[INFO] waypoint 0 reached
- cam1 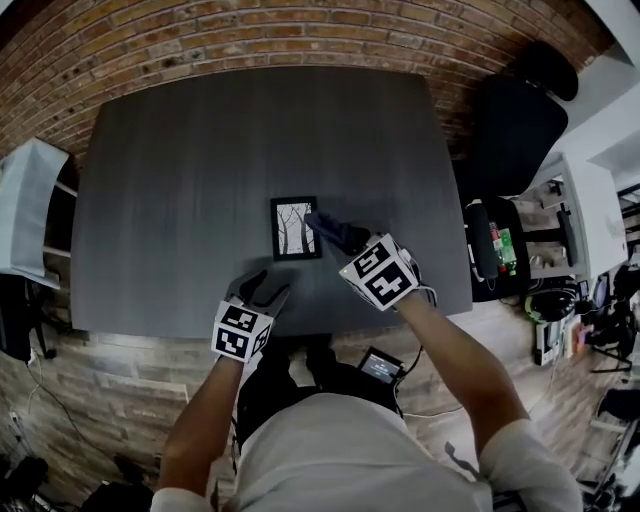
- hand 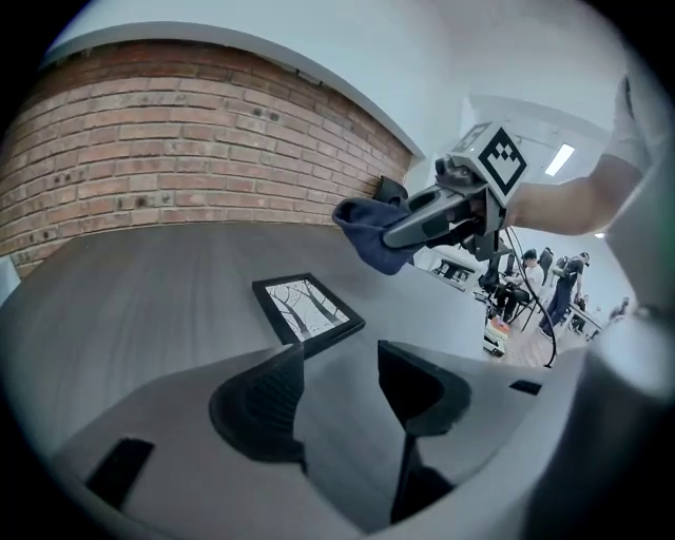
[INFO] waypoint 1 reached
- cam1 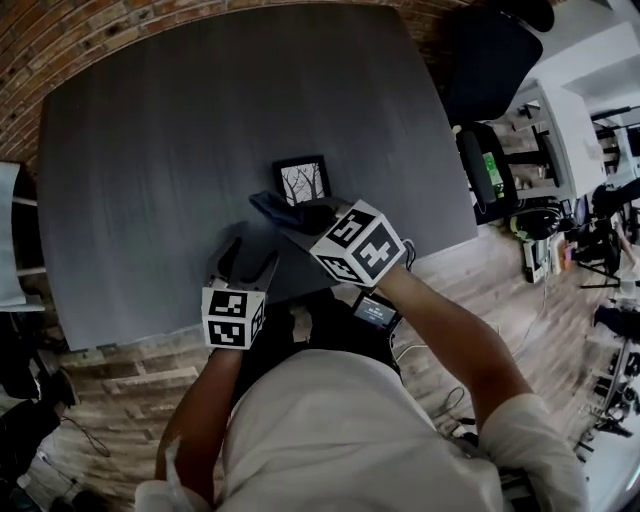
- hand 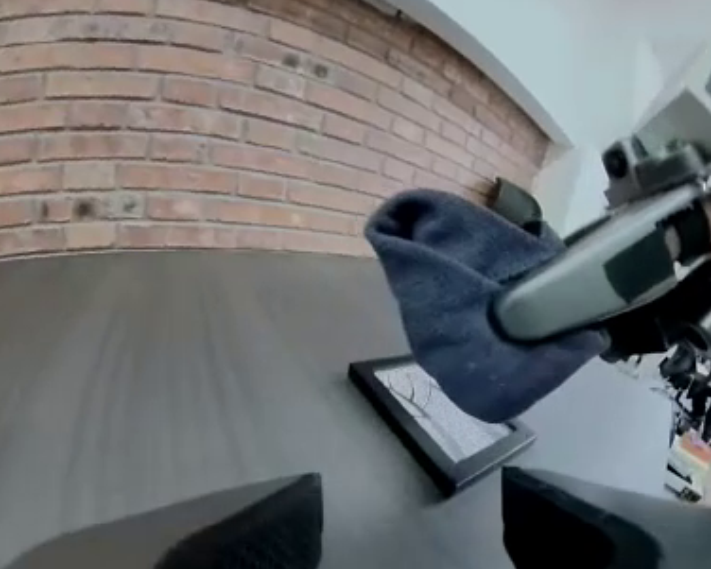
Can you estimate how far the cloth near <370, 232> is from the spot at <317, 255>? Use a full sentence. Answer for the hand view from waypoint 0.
The actual distance between the spot at <317, 255> and the cloth near <370, 232> is close to 10.6 inches.

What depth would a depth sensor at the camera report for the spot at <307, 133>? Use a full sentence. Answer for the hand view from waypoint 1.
The distance from the camera to the spot at <307, 133> is 25.7 inches.

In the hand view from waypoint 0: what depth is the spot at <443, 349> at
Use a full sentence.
The spot at <443, 349> has a depth from the camera of 8.0 inches.

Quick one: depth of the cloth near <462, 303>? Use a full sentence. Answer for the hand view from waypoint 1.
The photo places the cloth near <462, 303> at a depth of 4.5 inches.

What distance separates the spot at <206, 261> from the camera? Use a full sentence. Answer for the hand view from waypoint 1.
Seen from the camera, the spot at <206, 261> lies at a depth of 21.5 inches.

